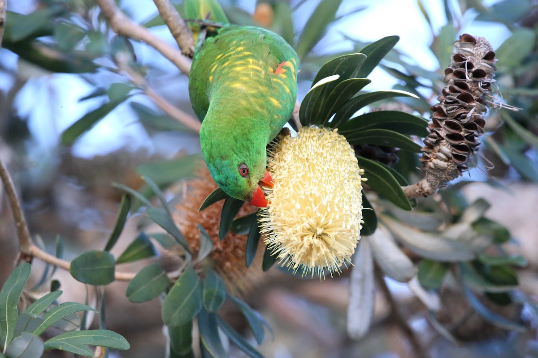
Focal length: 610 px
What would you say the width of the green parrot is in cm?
~7.3 cm

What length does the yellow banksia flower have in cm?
~9.8 cm

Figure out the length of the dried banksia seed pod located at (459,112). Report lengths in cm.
~10.7 cm

